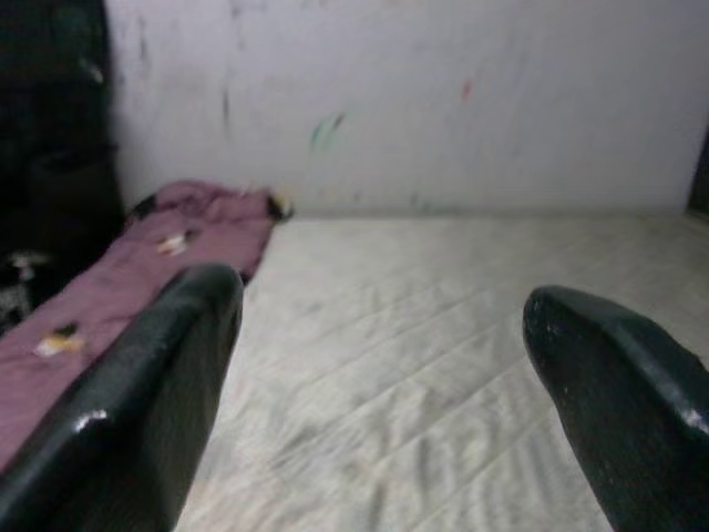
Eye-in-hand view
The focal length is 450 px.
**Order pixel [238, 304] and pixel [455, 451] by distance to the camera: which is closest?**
pixel [238, 304]

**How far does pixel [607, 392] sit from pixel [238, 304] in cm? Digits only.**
7.4

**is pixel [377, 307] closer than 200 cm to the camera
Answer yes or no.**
yes

